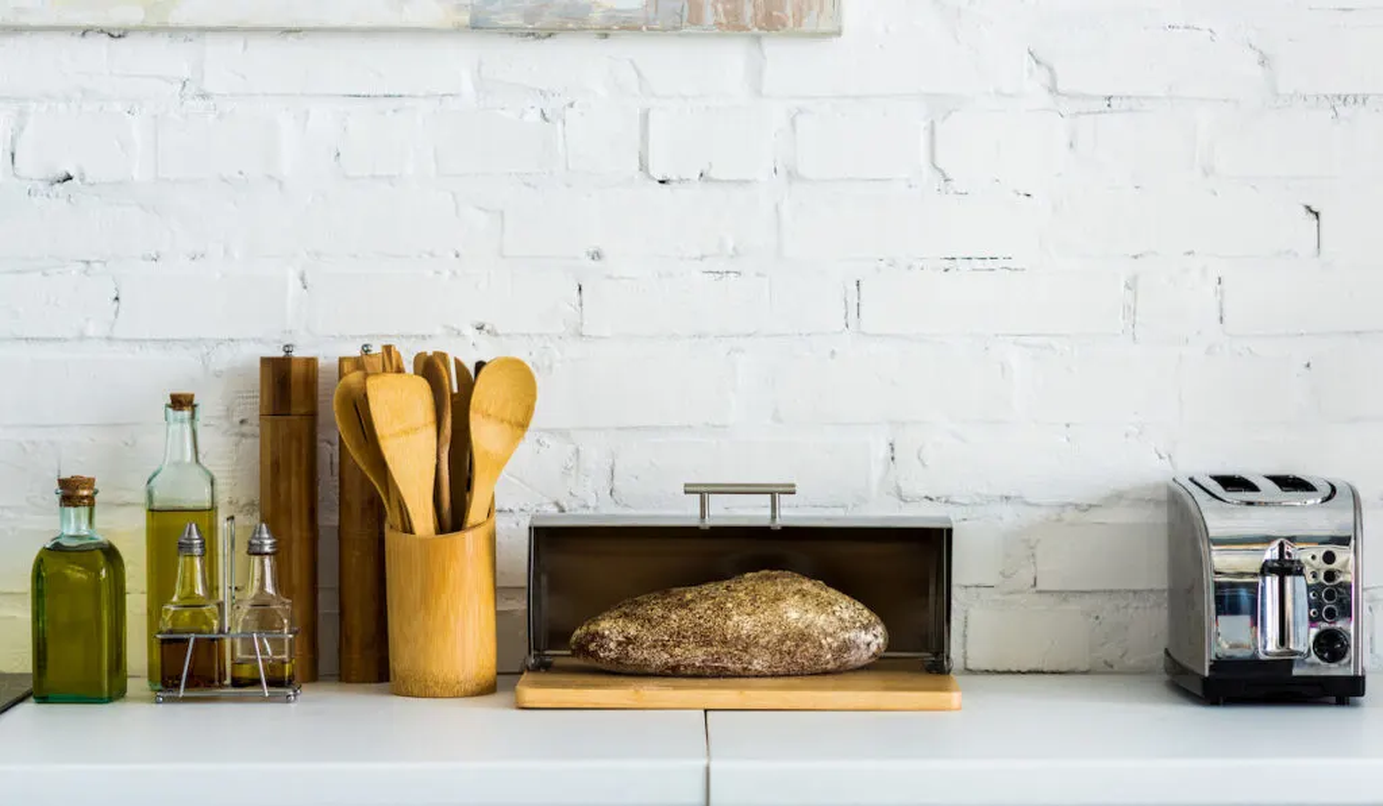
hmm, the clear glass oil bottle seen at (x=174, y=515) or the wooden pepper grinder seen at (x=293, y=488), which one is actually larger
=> wooden pepper grinder
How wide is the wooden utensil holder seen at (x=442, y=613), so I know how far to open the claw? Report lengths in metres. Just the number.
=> 0.09
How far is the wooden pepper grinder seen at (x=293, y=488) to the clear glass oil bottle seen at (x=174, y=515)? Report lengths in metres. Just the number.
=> 0.11
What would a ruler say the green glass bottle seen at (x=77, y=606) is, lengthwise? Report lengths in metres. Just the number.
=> 0.19
